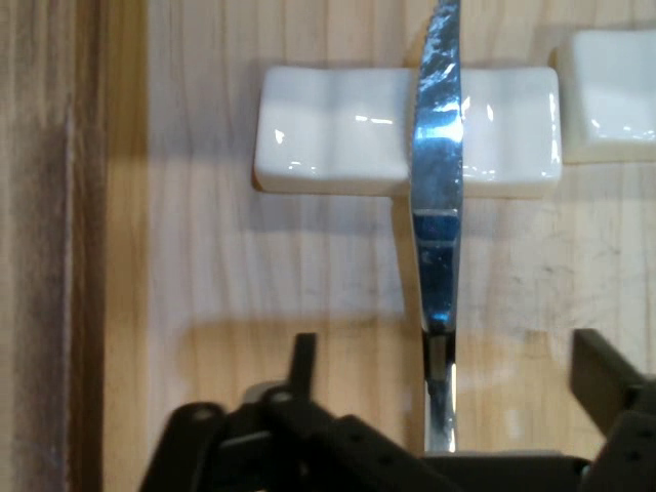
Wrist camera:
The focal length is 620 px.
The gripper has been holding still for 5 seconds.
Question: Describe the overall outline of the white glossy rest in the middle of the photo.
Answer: Roughly rectangular with rounded corners

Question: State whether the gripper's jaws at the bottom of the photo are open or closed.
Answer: The gripper's jaws are open.

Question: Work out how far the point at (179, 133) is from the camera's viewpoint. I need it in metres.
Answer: 0.231 meters

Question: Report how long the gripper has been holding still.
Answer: 5 seconds

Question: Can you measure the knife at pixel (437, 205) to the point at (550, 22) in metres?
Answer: 0.085 meters

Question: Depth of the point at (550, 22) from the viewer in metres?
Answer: 0.230 meters

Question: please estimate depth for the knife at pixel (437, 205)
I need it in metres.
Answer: 0.208 meters

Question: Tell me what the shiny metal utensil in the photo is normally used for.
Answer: It is normally used for cutting or spreading food.

